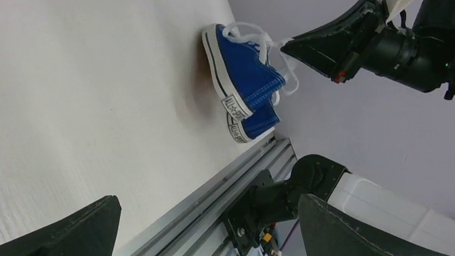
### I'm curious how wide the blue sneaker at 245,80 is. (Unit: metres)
0.083

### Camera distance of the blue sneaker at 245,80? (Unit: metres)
0.437

